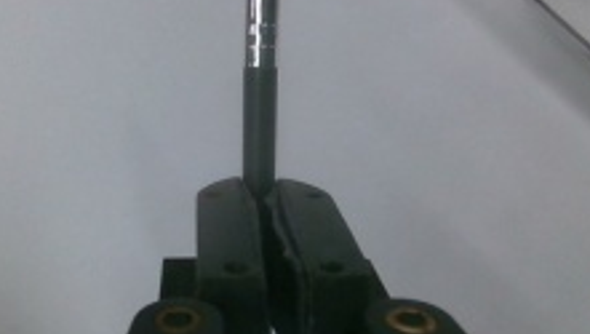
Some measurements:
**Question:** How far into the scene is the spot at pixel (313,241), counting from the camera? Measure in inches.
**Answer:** 3.2

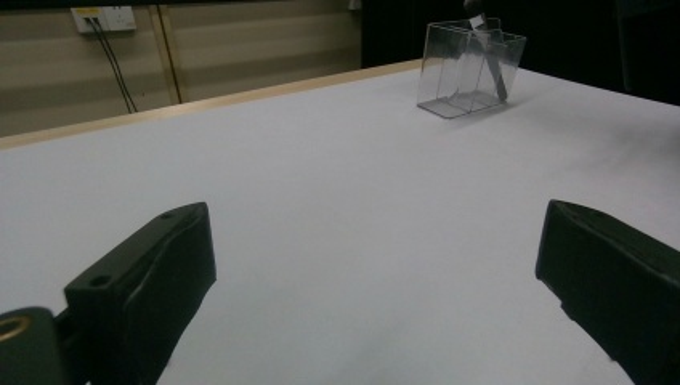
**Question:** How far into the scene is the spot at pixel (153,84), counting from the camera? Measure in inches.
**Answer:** 52.7

